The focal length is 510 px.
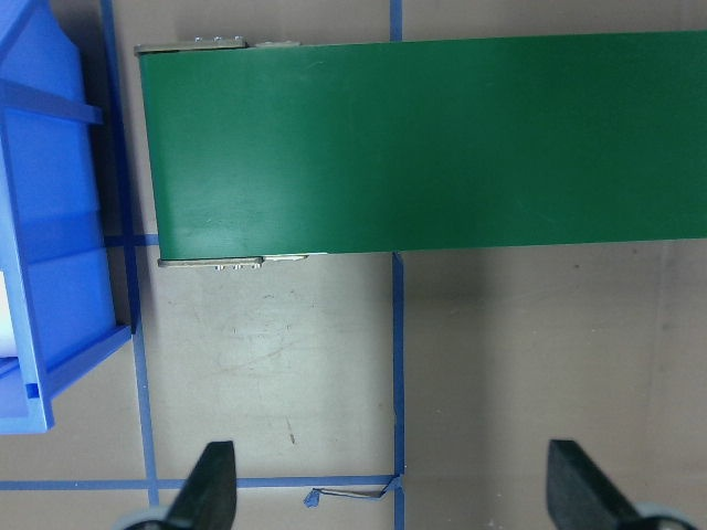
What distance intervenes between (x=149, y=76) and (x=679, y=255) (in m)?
0.465

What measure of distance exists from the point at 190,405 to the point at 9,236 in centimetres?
23.0

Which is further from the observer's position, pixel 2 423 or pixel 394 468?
pixel 394 468

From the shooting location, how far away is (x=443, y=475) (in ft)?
1.621

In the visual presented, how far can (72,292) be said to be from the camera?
1.295 ft

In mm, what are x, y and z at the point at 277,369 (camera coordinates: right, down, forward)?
(-73, 95, 476)

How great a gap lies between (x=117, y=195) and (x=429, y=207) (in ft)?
0.892

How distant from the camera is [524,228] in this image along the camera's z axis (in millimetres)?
383

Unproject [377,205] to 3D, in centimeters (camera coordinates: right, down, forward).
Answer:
(1.6, -4.6, 38.2)

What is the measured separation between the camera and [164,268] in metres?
0.460

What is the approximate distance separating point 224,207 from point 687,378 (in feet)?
1.461

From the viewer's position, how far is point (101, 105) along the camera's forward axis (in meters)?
0.435

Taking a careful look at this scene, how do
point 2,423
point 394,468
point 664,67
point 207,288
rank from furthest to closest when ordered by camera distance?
point 394,468, point 207,288, point 664,67, point 2,423

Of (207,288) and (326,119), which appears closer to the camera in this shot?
(326,119)

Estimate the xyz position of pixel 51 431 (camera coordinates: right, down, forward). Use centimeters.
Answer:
(-29.0, 15.6, 48.6)

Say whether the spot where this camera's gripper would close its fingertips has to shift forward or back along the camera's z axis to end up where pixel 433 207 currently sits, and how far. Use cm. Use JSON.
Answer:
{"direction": "forward", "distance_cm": 22.1}

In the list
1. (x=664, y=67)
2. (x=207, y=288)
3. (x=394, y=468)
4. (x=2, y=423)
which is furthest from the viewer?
(x=394, y=468)

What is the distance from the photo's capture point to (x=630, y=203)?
0.380 metres

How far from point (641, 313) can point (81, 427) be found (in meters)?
0.534

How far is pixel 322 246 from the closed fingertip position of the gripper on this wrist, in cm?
24.1

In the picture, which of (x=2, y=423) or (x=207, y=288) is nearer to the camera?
(x=2, y=423)

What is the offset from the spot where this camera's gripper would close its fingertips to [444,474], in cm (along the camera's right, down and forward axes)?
(7.3, 14.2, 33.4)

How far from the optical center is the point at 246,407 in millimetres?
482

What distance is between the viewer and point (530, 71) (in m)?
0.366

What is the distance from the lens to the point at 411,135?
0.374 m

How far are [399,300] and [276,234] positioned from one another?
0.138 metres

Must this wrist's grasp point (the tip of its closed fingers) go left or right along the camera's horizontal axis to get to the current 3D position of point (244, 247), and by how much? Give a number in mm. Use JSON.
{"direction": "left", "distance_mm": 97}
